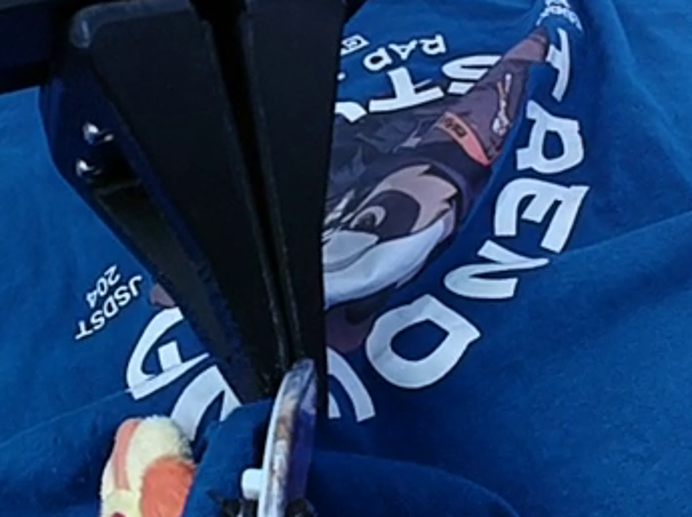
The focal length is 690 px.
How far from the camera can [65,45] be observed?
0.096 meters

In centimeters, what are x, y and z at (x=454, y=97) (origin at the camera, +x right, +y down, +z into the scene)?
(4.2, -6.0, 25.4)

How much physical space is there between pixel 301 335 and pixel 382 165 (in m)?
0.125

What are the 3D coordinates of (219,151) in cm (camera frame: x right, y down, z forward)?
(-1.9, -1.7, 10.4)

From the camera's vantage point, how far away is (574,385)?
0.170 meters

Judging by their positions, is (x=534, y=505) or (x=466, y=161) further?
(x=466, y=161)

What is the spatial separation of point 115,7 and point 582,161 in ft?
0.569

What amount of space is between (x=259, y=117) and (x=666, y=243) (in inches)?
5.33

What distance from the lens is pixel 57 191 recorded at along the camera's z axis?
0.274m

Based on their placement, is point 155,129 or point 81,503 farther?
point 81,503

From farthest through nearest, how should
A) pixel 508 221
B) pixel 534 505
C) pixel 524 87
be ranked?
1. pixel 524 87
2. pixel 508 221
3. pixel 534 505

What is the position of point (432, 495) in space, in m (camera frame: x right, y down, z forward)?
(0.020, 0.052, 0.144)

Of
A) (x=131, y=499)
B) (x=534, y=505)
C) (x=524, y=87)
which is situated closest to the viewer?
(x=131, y=499)

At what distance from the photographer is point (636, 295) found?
0.180 meters

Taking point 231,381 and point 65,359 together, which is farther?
point 65,359

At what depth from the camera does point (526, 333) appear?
0.180 m

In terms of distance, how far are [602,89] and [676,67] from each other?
0.037m

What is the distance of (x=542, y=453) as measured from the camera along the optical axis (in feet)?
0.528

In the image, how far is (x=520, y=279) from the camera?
19.0 cm

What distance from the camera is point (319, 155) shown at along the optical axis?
0.113 meters

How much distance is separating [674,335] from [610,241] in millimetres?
35

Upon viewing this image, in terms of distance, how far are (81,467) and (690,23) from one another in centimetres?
28.7

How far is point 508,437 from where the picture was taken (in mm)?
165
